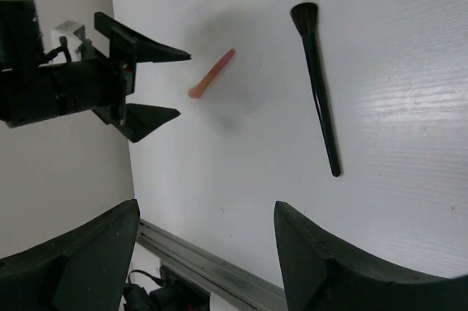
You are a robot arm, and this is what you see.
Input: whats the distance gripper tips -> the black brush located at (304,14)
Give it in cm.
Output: 25.4cm
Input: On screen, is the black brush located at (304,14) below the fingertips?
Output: no
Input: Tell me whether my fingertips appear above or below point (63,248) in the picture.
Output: above
